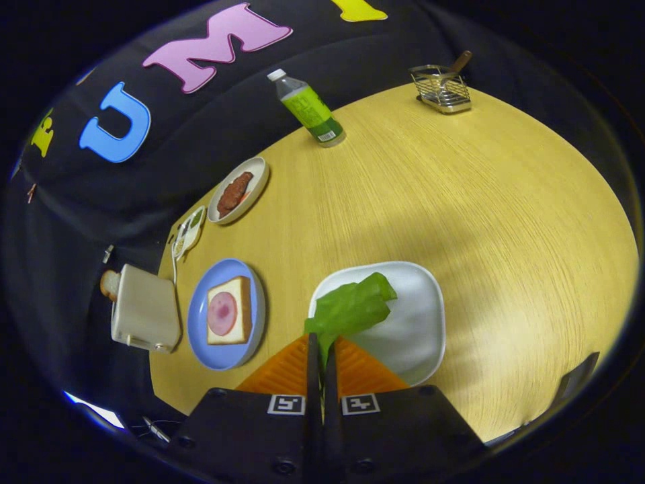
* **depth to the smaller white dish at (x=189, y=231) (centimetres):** 57.2
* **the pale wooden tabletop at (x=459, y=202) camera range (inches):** 8.7
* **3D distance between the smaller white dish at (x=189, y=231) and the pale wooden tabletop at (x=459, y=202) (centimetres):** 65.9
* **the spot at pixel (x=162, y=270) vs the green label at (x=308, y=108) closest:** green label at (x=308, y=108)
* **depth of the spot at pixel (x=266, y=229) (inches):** 15.1
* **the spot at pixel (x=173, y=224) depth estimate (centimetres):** 77.4
